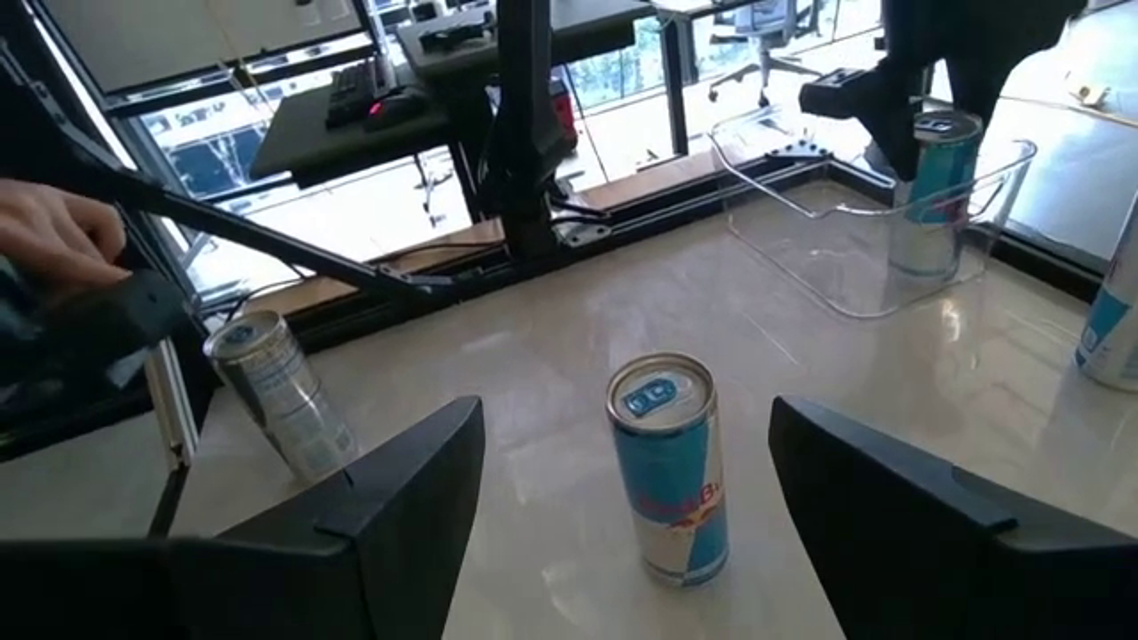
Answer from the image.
The horizontal direction the blue can at column 667, row 466 must move in the image to reach the tilted silver can at column 281, row 384 is left.
the tilted silver can at column 281, row 384 is the destination; in depth from the camera, the blue can at column 667, row 466 goes farther
